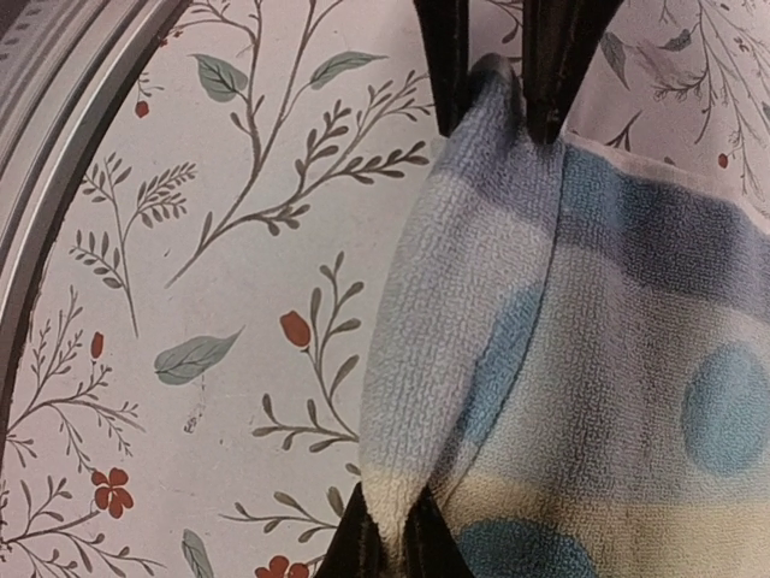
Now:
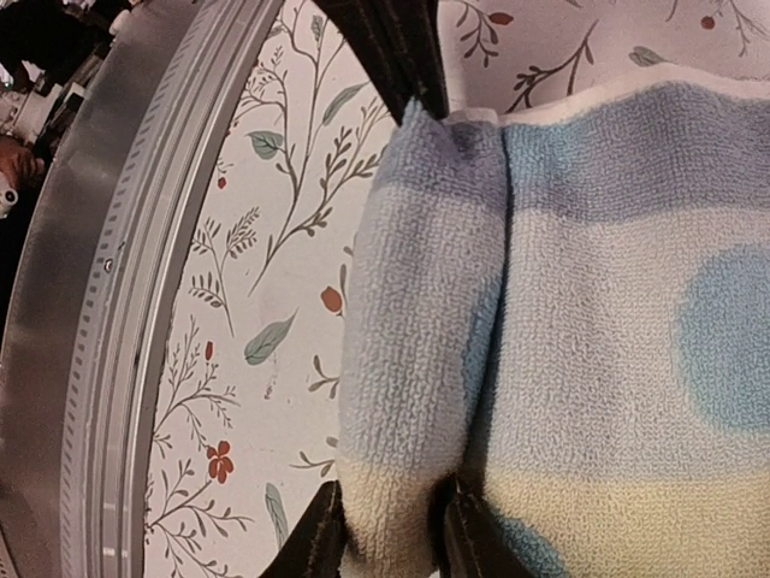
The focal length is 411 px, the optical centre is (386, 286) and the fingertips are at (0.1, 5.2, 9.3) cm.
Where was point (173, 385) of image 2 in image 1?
[39, 376]
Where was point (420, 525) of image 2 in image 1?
out of view
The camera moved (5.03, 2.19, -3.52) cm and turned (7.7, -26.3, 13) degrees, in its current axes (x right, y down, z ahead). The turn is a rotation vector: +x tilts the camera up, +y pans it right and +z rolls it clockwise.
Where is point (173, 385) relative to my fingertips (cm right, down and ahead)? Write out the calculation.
Same point in image 1: (39, 376)
Lens distortion: too large to triangulate
Depth ≈ 17.8 cm
Right of the camera ≈ -10.4 cm
Down from the camera ≈ 4.9 cm
From the fingertips = (right, down, depth) - fingertips = (-10.4, 4.9, 17.8) - (0.1, 5.2, 9.3) = (-10.5, -0.3, 8.5) cm
Is that point where the fingertips would close? no
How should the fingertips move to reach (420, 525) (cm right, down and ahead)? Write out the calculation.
Same point in image 1: out of view, so can't triangulate
Depth ≈ 7.8 cm
Right of the camera ≈ 0.7 cm
Down from the camera ≈ 5.2 cm
From the fingertips = (right, down, depth) - fingertips = (0.7, 5.2, 7.8) - (0.1, 5.2, 9.3) = (0.6, 0.0, -1.5) cm
Is that point where the fingertips would close? yes
